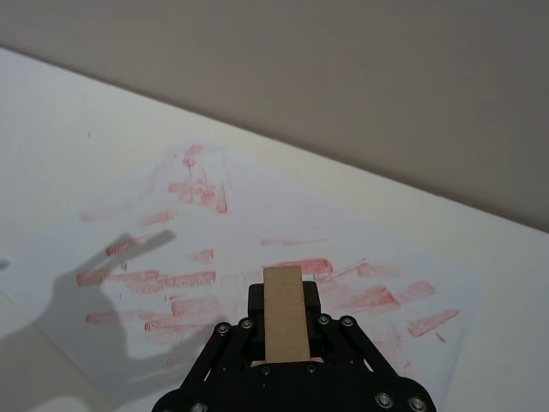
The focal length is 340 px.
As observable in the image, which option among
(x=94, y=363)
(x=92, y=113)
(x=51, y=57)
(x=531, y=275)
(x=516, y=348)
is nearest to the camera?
(x=94, y=363)

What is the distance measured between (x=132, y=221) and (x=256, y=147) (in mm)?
144

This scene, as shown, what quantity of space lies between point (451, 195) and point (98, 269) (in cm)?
31.9

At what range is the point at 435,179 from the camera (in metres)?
0.327

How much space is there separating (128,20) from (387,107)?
299 millimetres

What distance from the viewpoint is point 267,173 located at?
32.4 cm

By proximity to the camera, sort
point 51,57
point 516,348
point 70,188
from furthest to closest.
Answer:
1. point 51,57
2. point 70,188
3. point 516,348

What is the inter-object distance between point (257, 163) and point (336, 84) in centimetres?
10.5

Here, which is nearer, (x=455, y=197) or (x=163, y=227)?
(x=163, y=227)

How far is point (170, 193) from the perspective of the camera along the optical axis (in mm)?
299

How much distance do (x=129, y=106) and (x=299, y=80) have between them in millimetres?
205

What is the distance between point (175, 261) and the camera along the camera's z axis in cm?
25.3

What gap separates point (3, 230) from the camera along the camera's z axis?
265 millimetres

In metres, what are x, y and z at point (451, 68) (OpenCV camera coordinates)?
(0.139, -0.110, 0.265)

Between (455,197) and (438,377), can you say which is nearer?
(438,377)

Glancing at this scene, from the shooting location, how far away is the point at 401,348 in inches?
8.63

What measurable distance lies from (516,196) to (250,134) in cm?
26.4

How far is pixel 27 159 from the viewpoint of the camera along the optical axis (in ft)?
1.048

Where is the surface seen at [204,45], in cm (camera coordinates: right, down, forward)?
(-7.5, -16.9, 35.1)

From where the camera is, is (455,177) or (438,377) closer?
(438,377)

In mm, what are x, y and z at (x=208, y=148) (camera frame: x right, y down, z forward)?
(-69, -60, 345)

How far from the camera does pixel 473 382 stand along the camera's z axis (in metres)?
0.208

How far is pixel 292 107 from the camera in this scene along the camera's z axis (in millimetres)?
348
